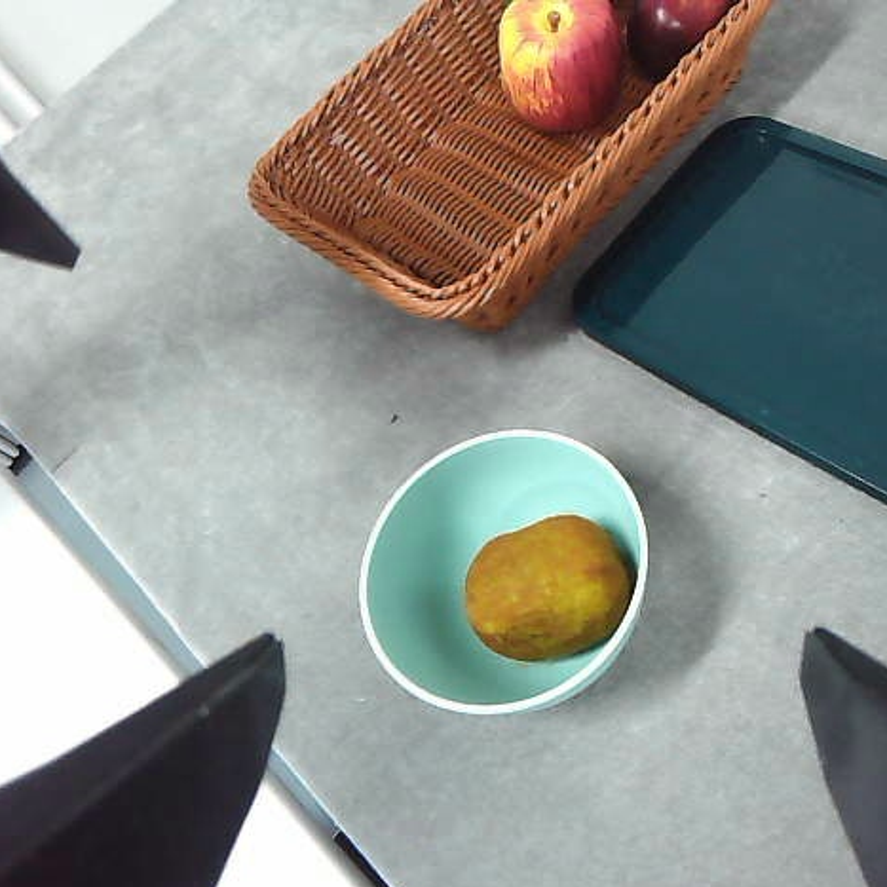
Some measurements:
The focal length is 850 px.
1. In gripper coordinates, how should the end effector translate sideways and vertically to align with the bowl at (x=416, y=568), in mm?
left by 58 mm, then down by 117 mm
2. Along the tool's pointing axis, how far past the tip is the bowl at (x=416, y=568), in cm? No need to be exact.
approx. 24 cm
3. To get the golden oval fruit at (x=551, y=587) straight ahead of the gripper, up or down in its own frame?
down
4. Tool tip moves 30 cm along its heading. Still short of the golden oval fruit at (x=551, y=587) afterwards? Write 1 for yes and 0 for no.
0
